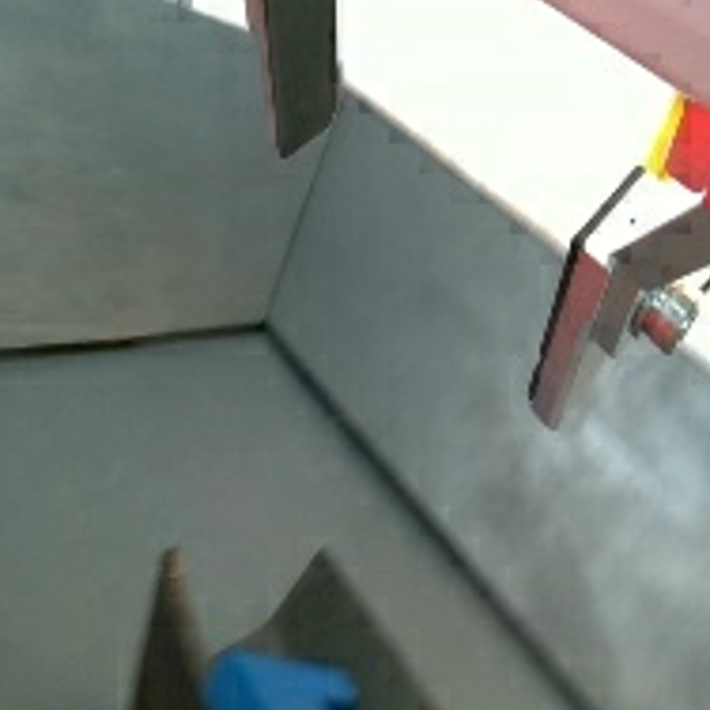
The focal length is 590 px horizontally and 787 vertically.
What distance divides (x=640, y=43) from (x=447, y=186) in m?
0.473

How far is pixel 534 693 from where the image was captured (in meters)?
0.352

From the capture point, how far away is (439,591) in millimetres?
385

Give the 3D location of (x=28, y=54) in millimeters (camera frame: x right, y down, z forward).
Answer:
(-217, -150, 399)

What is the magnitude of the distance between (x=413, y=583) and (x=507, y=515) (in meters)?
0.077

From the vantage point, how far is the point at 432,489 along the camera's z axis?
42.4 centimetres

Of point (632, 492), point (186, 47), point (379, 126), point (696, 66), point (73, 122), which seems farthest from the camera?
point (379, 126)

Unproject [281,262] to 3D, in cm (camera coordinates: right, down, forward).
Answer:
(-6.6, -6.3, 53.8)

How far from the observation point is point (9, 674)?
0.818 feet

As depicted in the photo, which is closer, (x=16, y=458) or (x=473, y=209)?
(x=16, y=458)

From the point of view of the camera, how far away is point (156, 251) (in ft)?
1.480

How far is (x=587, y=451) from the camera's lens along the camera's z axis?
40.8 centimetres

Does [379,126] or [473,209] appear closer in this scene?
[473,209]

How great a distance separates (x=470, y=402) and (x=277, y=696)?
0.274 metres

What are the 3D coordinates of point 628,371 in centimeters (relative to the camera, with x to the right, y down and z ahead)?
(20.1, 0.9, 42.5)

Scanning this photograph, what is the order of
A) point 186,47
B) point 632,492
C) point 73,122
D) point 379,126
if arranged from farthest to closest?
point 379,126 → point 186,47 → point 73,122 → point 632,492

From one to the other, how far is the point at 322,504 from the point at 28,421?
182 mm

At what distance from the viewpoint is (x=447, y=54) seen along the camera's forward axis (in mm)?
619

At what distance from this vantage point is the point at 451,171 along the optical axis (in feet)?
1.771

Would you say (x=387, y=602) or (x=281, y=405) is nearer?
(x=387, y=602)

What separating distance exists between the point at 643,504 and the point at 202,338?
0.341 m

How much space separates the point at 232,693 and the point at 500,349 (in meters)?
0.314

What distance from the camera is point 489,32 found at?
589 mm
